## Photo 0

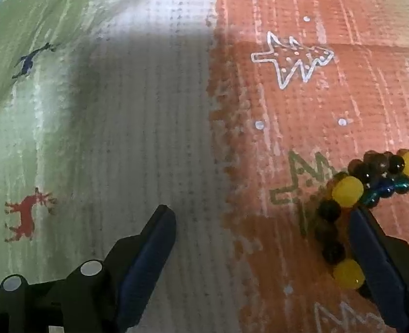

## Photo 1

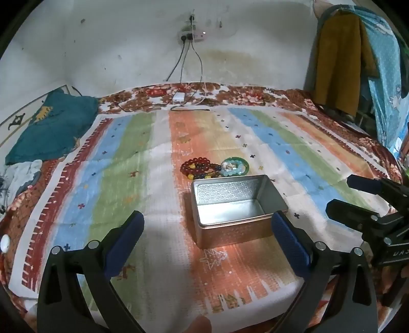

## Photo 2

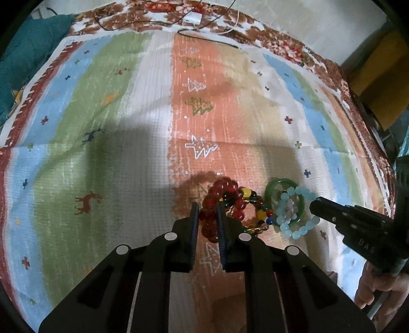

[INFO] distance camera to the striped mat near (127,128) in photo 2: 17.3 cm
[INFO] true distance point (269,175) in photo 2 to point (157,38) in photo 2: 42.3 cm
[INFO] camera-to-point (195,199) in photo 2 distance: 17.5 cm
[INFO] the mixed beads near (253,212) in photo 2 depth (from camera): 18.7 cm
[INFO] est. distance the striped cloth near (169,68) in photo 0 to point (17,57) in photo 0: 10.9 cm
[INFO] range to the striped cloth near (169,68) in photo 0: 14.1 cm
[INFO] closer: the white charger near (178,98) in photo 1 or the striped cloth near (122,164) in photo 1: the striped cloth
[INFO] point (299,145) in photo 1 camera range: 53.7 cm
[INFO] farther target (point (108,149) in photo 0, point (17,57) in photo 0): point (17,57) in photo 0
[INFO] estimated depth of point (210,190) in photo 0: 12.7 cm
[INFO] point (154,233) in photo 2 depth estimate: 14.4 cm
